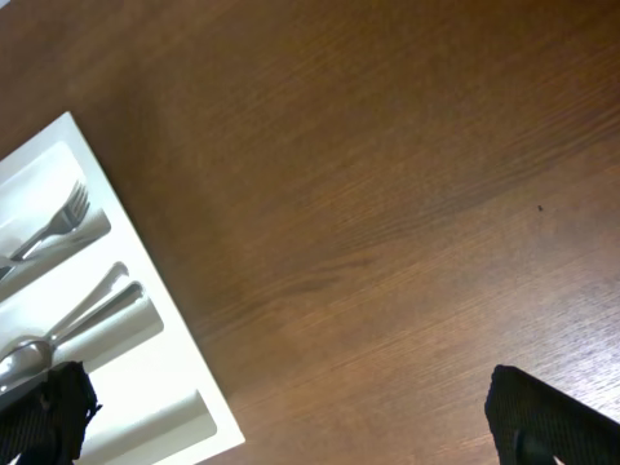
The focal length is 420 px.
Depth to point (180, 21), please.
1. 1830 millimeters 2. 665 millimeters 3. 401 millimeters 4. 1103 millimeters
3. 401 millimeters

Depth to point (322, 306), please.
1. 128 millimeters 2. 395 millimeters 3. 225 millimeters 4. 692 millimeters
2. 395 millimeters

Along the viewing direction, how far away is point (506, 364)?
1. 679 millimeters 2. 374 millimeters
2. 374 millimeters

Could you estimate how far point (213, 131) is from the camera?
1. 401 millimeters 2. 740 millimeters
1. 401 millimeters

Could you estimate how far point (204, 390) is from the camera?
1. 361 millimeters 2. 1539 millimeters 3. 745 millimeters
1. 361 millimeters

